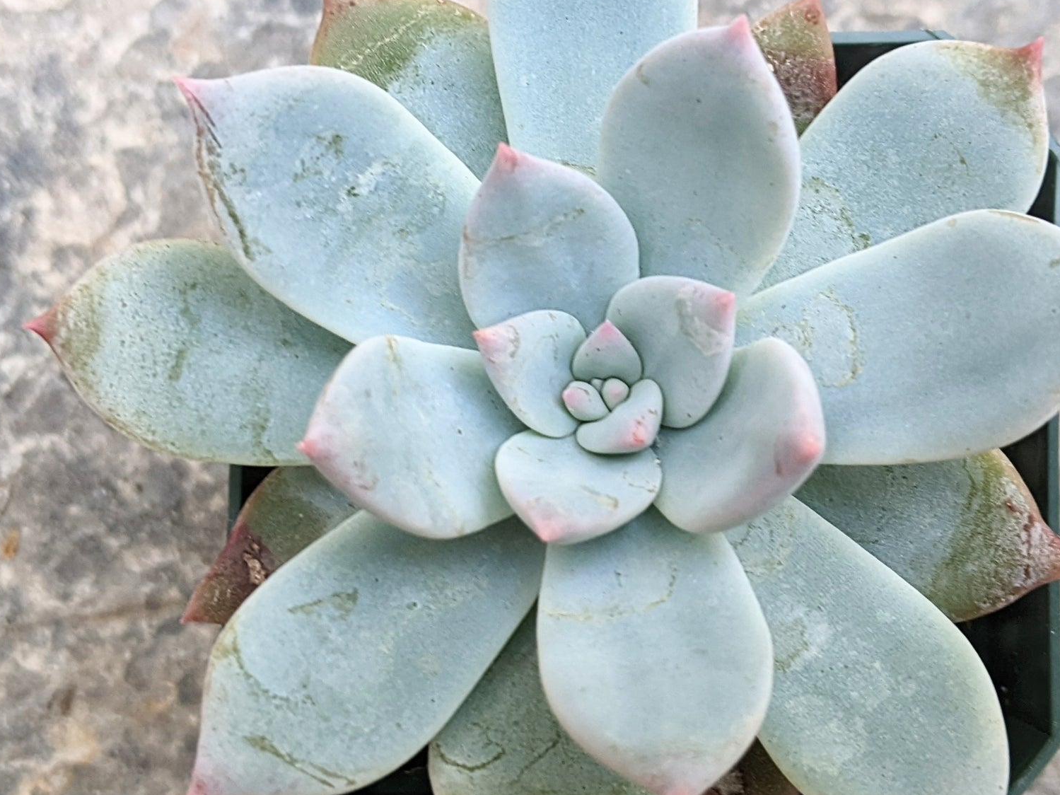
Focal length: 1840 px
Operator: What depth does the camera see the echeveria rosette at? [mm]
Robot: 134mm
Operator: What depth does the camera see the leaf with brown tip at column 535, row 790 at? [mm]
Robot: 137mm
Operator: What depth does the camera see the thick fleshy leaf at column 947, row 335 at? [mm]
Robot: 127mm
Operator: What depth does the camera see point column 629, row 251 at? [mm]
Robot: 132mm
